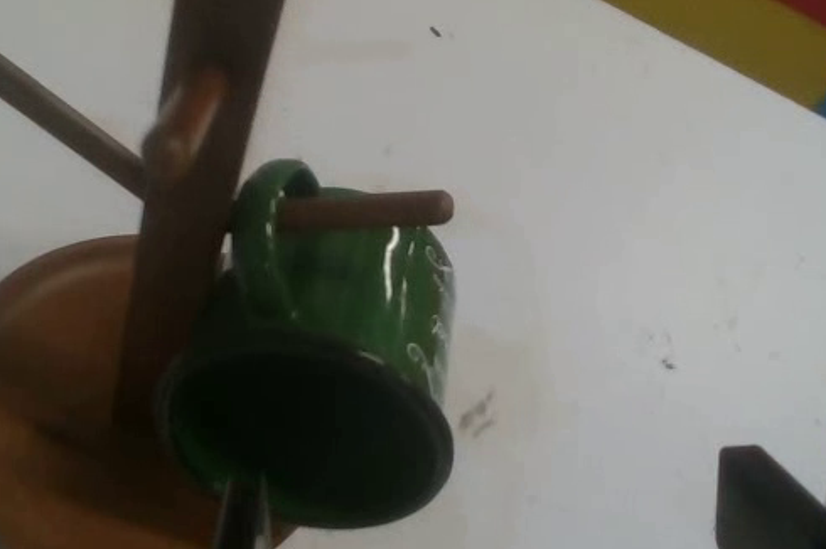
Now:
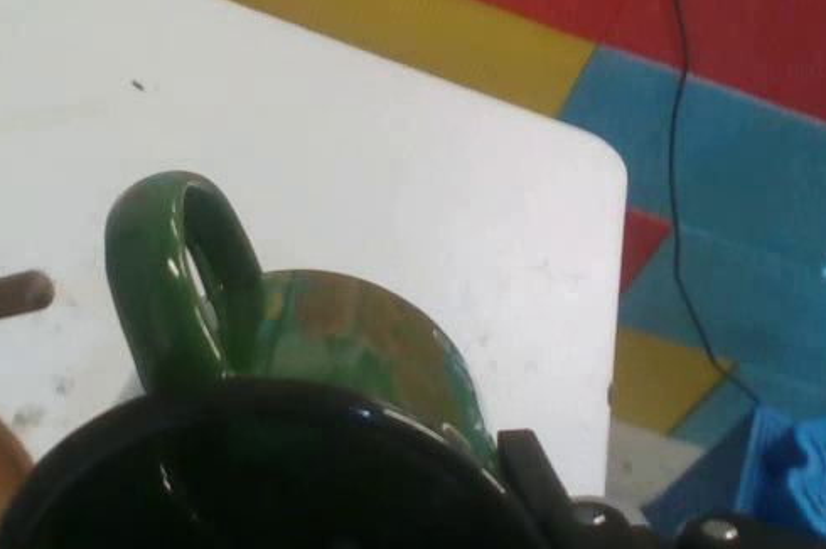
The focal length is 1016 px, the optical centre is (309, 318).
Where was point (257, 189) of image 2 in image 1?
[533, 145]
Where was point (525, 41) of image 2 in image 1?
[792, 34]
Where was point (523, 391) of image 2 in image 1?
[763, 379]
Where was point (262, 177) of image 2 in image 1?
[539, 134]
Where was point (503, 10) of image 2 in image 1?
[776, 1]
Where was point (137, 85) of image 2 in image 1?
[435, 31]
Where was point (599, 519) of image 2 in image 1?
on the gripper
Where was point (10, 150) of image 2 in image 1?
[320, 76]
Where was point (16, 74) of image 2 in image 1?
[329, 6]
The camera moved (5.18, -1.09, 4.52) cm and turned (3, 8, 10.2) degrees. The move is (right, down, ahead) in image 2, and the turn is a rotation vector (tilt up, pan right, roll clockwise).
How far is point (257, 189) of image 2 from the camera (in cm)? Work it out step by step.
Same point in image 1: (533, 145)
Lens distortion: small
Corrected for the turn = (533, 145) rotated by (-3, -8, -10.2) degrees = (359, 178)
Parallax in x = 359 - 257 = 102 px
Pixels from centre = 359 - 309 = 50 px
Depth = (focal length * move right - pixels from centre * move ahead) / parallax = (1016 * 5.18 - 50 * 4.52) / 102 = (5262.88 - 226) / 102 = 5036.88 / 102 = 49.4 cm
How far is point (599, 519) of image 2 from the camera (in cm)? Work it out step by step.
Same point in image 1: it moves with the camera, so can't triangulate
Depth ~ 14.0 cm
